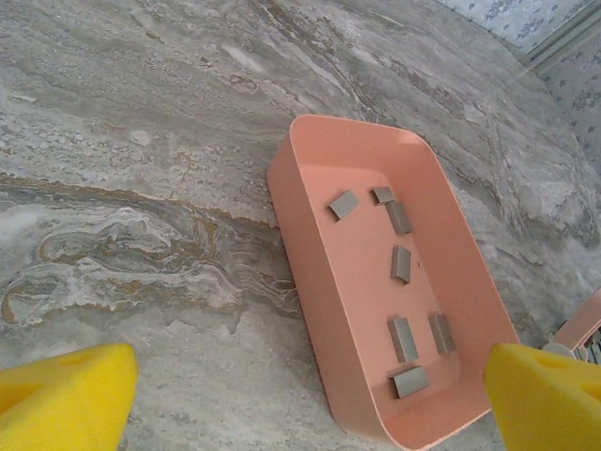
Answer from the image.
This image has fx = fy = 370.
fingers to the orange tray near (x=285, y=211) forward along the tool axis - 4.9 inches
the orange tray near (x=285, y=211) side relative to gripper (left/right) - left
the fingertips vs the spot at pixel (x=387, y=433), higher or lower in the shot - higher
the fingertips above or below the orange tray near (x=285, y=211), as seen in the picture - below
